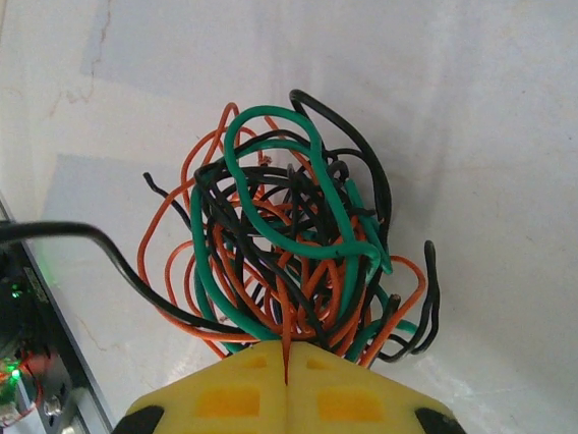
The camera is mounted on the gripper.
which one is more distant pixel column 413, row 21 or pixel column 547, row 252 pixel column 413, row 21
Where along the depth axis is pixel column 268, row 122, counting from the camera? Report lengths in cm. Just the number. 15.9
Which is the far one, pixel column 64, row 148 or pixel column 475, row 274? pixel column 64, row 148
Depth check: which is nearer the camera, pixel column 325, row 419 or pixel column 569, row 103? pixel column 325, row 419
